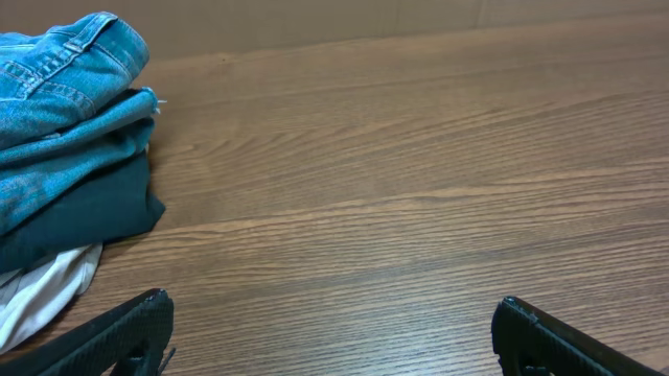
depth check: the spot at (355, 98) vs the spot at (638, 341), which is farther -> The spot at (355, 98)
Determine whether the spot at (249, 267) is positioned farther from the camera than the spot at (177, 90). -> No
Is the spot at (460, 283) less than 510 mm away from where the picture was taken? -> Yes
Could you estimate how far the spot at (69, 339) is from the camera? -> About 63 mm
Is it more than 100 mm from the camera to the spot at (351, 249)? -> Yes
